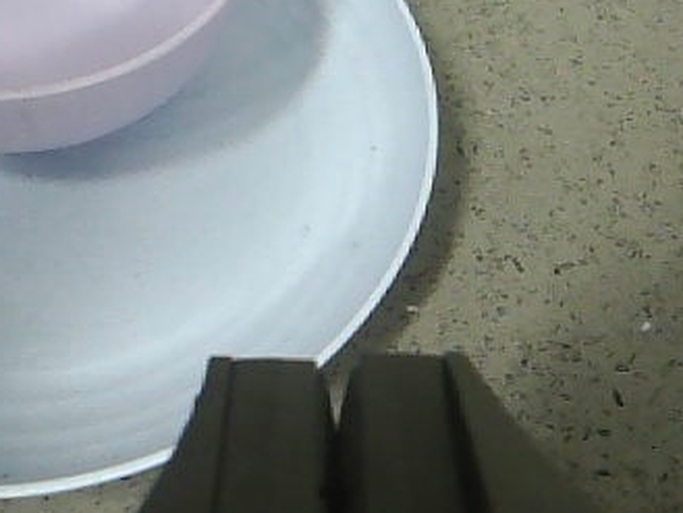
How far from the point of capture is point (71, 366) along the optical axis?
0.27 m

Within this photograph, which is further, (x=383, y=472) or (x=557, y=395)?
(x=557, y=395)

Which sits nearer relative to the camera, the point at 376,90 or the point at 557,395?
the point at 557,395

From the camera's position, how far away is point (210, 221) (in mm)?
294

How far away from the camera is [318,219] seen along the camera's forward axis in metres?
0.29

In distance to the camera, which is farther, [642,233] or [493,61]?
[493,61]

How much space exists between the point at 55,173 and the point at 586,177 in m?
0.16

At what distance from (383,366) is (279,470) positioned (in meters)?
0.02

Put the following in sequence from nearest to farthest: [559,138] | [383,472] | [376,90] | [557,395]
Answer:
[383,472] < [557,395] < [376,90] < [559,138]

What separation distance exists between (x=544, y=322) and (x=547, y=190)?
46mm

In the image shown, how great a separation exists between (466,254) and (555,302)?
2.9cm

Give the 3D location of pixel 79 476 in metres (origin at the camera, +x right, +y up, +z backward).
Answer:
(-0.058, -0.048, -0.233)

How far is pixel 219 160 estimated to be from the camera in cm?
30.4

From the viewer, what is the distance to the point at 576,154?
0.33m

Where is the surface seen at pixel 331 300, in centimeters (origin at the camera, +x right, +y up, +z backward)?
(-0.3, -1.1, -26.8)

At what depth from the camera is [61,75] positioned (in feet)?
1.02

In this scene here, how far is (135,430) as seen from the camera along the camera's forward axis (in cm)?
24.9

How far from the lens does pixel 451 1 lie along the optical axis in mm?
355

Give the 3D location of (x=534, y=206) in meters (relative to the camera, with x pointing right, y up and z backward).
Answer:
(0.059, 0.015, -0.317)

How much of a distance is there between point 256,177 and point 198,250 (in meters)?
0.03

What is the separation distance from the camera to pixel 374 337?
28.7cm

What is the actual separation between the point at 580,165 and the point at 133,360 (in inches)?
6.02

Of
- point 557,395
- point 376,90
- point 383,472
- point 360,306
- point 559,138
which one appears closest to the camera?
point 383,472
